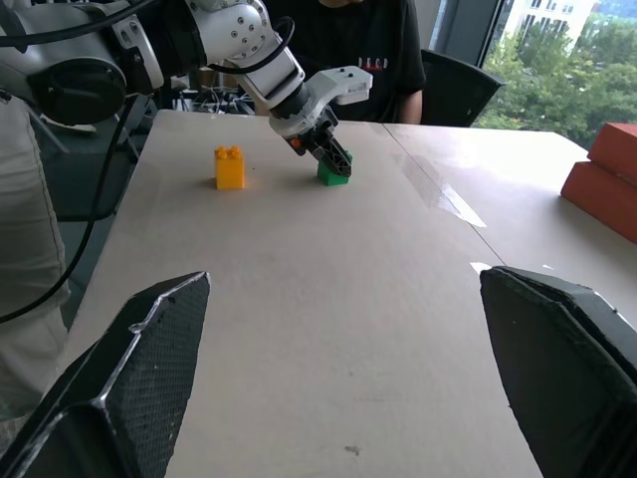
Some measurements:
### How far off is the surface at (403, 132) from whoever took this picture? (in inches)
Approx. 28.3 in

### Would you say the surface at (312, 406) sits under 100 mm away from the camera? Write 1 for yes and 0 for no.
0

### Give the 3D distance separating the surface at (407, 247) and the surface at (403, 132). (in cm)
Approx. 38.1 cm

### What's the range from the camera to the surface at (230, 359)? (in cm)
Approx. 27.0 cm

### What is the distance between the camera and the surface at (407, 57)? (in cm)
Approx. 90.2 cm

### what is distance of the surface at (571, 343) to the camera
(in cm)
Approx. 6.5 cm

